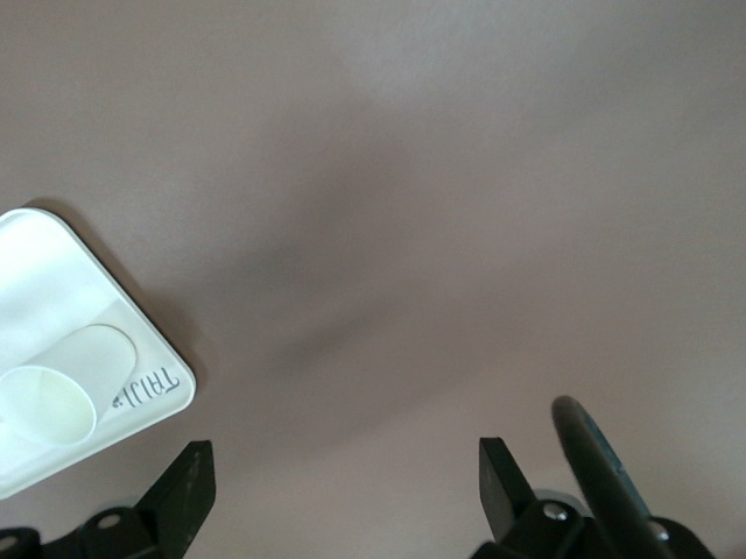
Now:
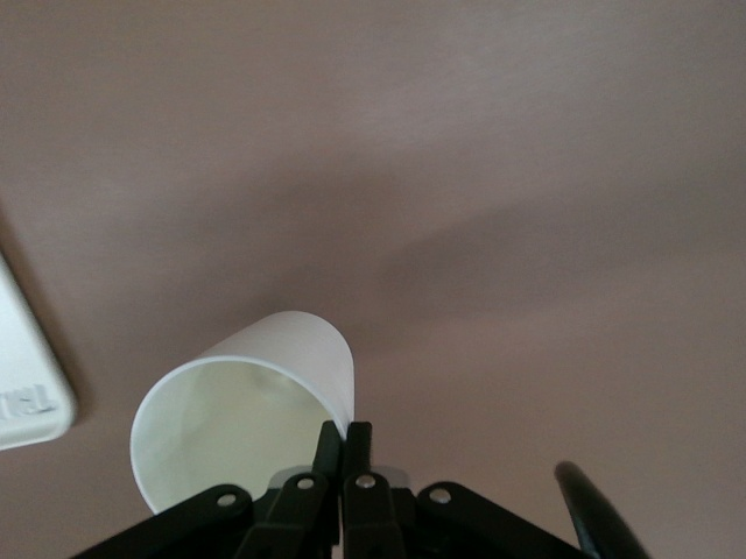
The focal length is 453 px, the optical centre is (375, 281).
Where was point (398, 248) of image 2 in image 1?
[426, 171]
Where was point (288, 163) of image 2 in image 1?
[315, 123]
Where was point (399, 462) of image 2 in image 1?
[471, 358]
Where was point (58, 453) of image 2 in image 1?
[191, 419]
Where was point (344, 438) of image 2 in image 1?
on the gripper
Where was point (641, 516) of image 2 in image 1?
[695, 353]
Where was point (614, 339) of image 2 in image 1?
[635, 201]
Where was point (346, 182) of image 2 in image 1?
[368, 125]
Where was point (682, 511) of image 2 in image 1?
[731, 340]
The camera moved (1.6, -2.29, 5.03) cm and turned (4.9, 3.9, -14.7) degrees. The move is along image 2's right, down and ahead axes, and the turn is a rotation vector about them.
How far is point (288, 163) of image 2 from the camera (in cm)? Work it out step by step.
Same point in image 1: (315, 123)
Lens distortion: small
With the camera's turn undone = (315, 123) rotated by (-4.9, -3.9, 14.7) degrees = (322, 150)
Parallax in x = 322 - 288 = 34 px
Pixels from centre = 322 - 375 = -53 px
Depth = (focal length × move right - pixels from centre × move ahead) / parallax = (453 × 1.6 - (-53) × 5.03) / 34 = (724.8 - (-266.59)) / 34 = 991.39 / 34 = 29.2 cm
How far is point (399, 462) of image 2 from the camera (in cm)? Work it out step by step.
Same point in image 1: (471, 358)
Lens distortion: small
With the camera's turn undone = (471, 358) rotated by (-4.9, -3.9, 14.7) degrees = (413, 415)
Parallax in y = 415 - 462 = -47 px
Pixels from centre = 415 - 281 = 134 px
Depth = (focal length × move down - pixels from centre × move ahead) / parallax = (453 × (-2.29) - 134 × 5.03) / (-47) = (-1037.37 - 674.02) / (-47) = -1711.39 / (-47) = 36.4 cm
